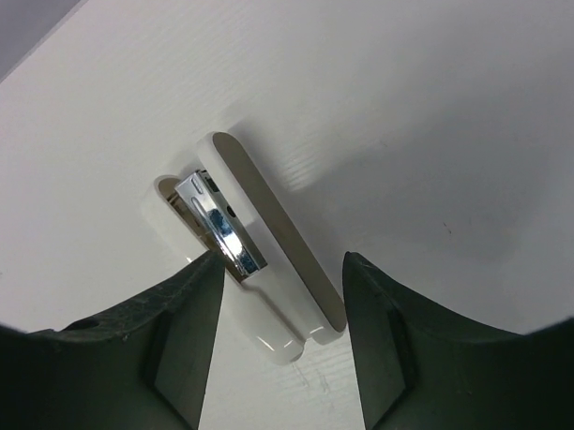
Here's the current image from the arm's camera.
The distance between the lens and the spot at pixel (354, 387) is 18.4 centimeters.
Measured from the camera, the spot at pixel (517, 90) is 13.9 centimeters away.
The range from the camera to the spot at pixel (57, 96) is 19.9 centimeters.
